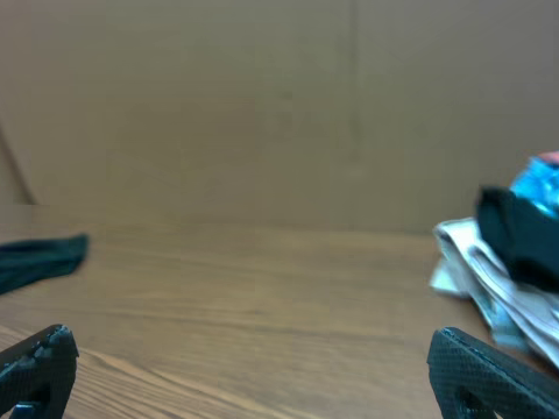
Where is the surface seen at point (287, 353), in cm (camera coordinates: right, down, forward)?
(0.7, 15.0, 39.4)

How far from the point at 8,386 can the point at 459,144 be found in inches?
22.90

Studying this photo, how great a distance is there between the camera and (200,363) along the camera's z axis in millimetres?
387

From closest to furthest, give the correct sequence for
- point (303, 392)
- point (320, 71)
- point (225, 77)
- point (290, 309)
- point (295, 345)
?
point (303, 392), point (295, 345), point (290, 309), point (320, 71), point (225, 77)

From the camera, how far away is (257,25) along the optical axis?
560 mm

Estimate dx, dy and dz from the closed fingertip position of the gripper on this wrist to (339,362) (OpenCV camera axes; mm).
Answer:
(66, 117, 283)

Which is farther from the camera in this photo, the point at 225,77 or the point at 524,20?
the point at 225,77

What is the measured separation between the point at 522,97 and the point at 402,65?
15.3cm

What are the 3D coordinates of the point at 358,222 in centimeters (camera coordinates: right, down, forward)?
(13.1, 2.3, 65.0)

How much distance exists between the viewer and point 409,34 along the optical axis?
50.7cm

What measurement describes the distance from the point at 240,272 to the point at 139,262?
182mm

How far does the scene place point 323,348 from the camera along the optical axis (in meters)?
0.397

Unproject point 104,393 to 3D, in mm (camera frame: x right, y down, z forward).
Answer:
(-171, 181, 356)

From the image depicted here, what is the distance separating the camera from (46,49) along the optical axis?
0.706 metres

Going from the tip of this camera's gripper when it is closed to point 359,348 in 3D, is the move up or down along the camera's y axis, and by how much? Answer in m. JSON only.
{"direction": "down", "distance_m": 0.108}

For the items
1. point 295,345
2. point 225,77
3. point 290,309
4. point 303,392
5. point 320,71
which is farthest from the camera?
point 225,77

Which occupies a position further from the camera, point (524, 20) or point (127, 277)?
point (127, 277)

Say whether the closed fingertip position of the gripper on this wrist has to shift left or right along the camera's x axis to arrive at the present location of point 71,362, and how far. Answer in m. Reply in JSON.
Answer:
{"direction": "left", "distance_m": 0.045}

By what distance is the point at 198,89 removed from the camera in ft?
2.090

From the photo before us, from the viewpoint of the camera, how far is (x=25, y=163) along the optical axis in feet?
2.887

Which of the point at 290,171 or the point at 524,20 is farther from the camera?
the point at 290,171

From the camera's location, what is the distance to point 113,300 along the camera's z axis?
504 millimetres

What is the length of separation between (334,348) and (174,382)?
16.6 centimetres

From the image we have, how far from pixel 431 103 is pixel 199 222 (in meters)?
0.456

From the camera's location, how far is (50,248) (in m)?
0.636

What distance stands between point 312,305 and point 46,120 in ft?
2.349

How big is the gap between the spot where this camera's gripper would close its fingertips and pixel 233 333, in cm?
35.2
